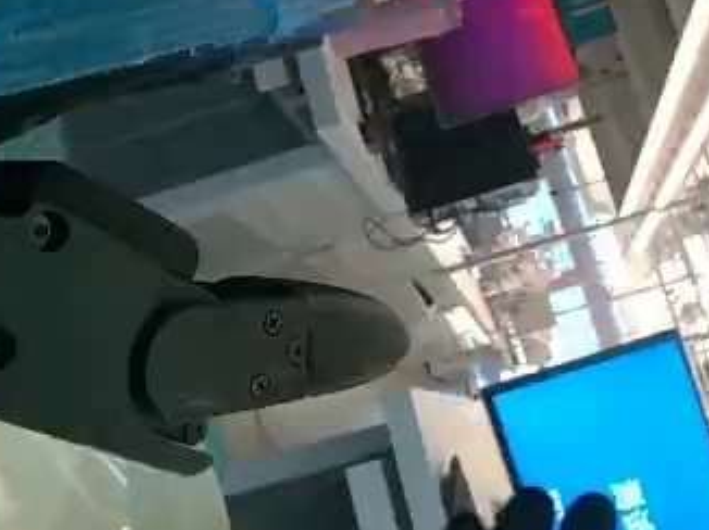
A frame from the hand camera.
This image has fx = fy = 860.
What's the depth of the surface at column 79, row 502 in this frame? about 0.42 m
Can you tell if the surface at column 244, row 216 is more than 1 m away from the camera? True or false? true
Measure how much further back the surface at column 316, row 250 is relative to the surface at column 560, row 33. about 0.51 m
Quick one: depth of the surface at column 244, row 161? about 1.91 m
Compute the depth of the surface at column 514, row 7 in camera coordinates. about 1.96 m
